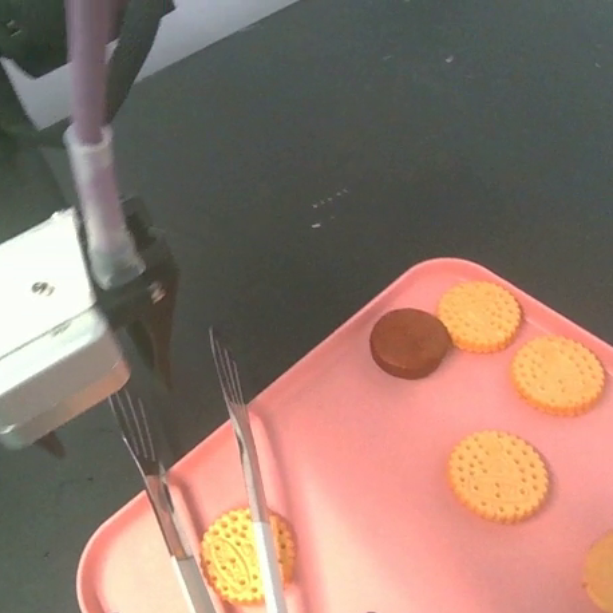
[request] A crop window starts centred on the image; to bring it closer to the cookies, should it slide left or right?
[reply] Right.
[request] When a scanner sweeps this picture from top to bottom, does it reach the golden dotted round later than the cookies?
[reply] No.
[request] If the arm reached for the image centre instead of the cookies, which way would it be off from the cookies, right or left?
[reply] Left.
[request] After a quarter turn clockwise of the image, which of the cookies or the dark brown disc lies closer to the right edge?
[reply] The dark brown disc.
